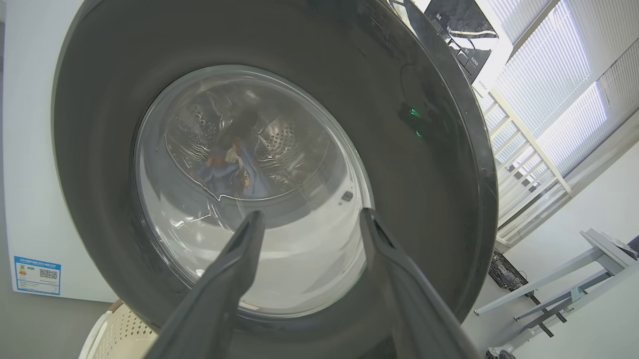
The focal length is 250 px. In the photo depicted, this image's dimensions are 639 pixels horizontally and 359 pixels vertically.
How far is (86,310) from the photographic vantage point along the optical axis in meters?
0.460

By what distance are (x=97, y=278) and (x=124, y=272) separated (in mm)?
241

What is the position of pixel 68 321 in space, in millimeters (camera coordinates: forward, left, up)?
(432, 476, -281)

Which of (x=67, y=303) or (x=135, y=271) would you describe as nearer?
(x=135, y=271)

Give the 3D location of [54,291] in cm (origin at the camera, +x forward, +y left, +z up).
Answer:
(41.8, 48.8, -21.8)

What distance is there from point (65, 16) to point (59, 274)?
1.395ft

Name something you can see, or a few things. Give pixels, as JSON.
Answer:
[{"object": "grey-framed table", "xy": [607, 245]}]

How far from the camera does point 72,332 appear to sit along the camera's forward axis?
423mm

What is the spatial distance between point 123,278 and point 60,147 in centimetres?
15.8

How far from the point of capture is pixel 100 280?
42.7cm

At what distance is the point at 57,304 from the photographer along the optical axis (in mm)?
439

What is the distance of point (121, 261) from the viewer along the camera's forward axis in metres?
0.274

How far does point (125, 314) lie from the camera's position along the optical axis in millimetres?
433

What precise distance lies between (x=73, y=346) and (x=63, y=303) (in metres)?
0.089

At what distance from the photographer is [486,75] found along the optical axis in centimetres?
37.6

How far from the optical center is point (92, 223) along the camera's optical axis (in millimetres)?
266
